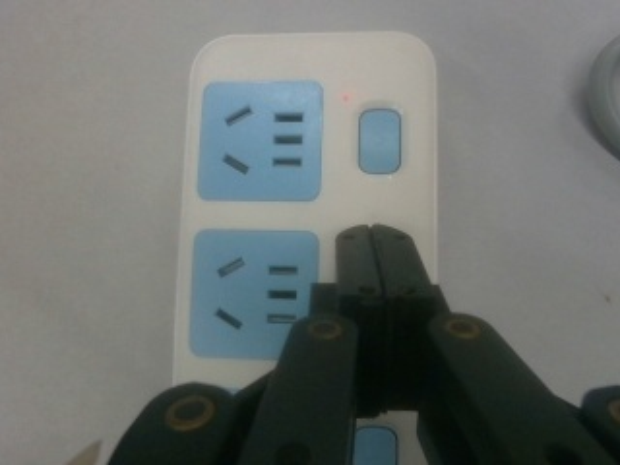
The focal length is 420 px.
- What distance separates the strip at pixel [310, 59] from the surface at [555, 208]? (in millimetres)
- Somewhere around 91 mm.
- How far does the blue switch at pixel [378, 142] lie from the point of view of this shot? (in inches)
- The camera is 4.5 in from the blue switch at pixel [378, 142].
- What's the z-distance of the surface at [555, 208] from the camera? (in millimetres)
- That's 133 mm.
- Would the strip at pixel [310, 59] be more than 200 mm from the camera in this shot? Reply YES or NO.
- NO
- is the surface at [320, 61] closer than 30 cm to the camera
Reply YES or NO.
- YES
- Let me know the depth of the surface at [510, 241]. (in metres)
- About 0.134 m.
